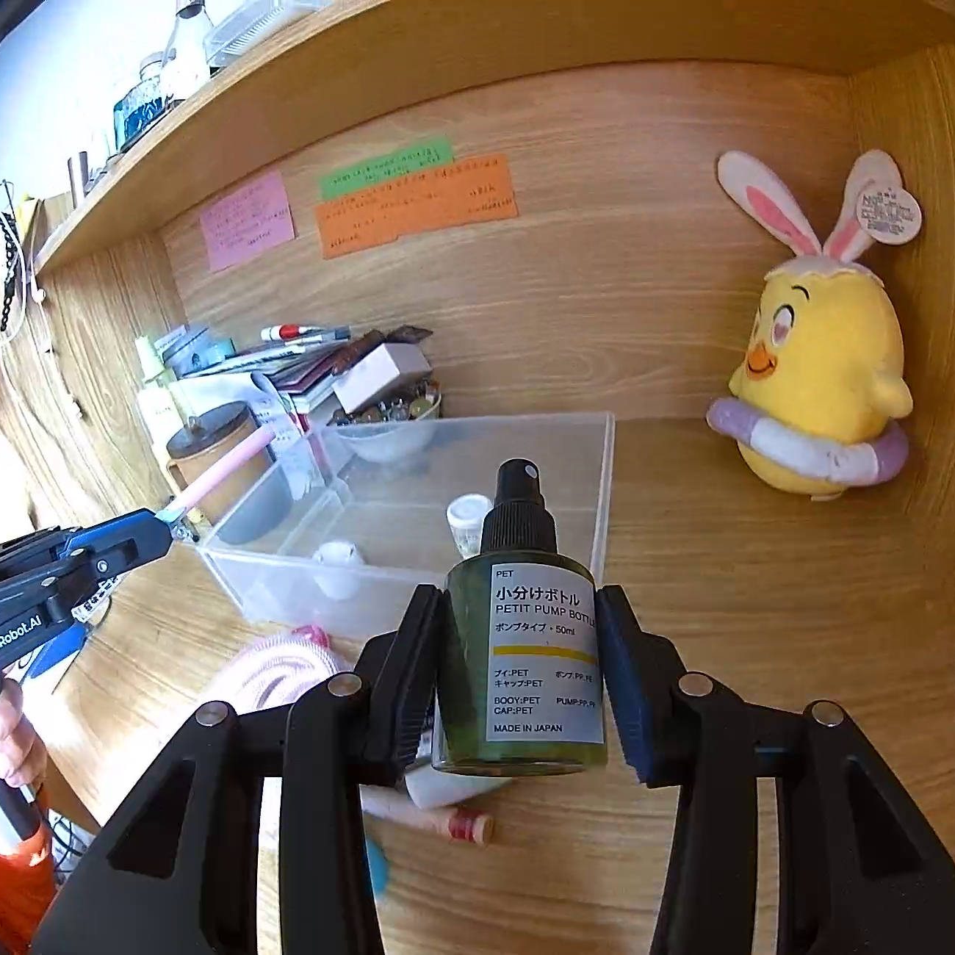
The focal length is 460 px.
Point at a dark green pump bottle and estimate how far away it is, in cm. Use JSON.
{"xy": [517, 674], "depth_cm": 8.6}
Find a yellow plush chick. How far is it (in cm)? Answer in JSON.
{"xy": [823, 359], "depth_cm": 22.6}
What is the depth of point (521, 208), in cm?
34.5
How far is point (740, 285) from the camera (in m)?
0.337
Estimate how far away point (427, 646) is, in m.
0.091
